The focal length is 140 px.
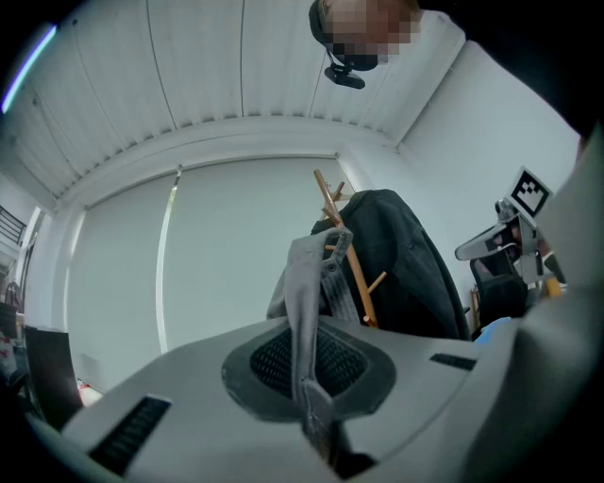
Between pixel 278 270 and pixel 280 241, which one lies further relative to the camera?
pixel 280 241

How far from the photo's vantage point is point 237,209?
3.399ft

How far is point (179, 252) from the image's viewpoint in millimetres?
816

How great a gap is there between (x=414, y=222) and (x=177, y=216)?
1446 mm

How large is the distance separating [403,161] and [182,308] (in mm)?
2804

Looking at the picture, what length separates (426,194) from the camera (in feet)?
4.541

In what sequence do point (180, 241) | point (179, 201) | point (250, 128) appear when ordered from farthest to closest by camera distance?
point (250, 128) → point (179, 201) → point (180, 241)

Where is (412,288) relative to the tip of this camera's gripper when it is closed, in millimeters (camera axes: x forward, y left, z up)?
(199, -284, -69)

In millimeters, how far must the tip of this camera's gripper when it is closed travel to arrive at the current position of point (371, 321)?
433

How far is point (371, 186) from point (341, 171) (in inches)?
17.99

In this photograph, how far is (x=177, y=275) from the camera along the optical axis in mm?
753

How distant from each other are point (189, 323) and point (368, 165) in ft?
6.444

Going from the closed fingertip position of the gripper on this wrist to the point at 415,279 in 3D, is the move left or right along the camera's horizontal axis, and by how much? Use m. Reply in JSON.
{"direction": "right", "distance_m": 0.289}

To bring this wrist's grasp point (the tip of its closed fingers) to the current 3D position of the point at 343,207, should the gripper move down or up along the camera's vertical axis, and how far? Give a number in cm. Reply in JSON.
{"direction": "up", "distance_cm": 19.9}

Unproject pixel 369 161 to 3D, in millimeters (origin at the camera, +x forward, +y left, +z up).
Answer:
(1309, -717, 851)

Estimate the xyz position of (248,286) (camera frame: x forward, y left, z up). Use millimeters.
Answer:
(830, 329, -276)

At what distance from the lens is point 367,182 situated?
122.4 centimetres

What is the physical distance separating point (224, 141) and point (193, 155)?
13.42 inches

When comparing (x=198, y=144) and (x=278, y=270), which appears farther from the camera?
(x=198, y=144)

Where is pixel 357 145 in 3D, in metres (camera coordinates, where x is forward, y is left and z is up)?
(1.408, -0.644, 1.120)

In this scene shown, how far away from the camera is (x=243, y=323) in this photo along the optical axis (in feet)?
2.407

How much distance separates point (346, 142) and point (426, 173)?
3.789 ft

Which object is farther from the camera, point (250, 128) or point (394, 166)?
point (394, 166)

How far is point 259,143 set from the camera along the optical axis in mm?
1239

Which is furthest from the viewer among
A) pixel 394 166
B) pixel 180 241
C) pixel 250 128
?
pixel 394 166

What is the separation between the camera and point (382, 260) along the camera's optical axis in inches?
16.94

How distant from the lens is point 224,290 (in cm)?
79.0
